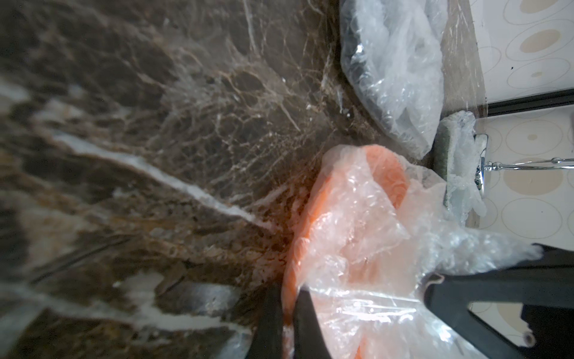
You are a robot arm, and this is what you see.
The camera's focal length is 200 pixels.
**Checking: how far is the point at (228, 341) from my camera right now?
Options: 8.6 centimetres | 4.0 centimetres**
8.6 centimetres

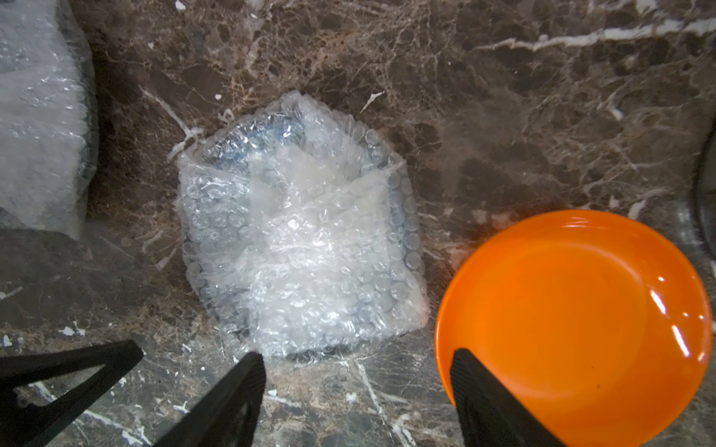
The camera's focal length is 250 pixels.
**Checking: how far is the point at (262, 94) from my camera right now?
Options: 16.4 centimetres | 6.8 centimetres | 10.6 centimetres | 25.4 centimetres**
16.4 centimetres

